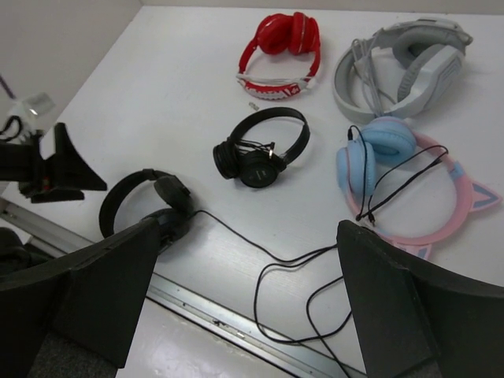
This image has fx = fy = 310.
Query: Give me the signed offset of the ear cup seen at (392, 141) from the camera along each of the axes x right, y forward, z up, in inches.
Result: 7.9, 18.2, 2.7
Query: Report the vector from the camera to the headphones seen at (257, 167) as three numbers in inches, with axes x right, y forward, z up.
Result: -0.1, 20.7, 1.3
Query: xyz of the padded headband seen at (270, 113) relative to the camera, in inches, axes x right, y forward, z up.
Result: 0.9, 24.3, 5.7
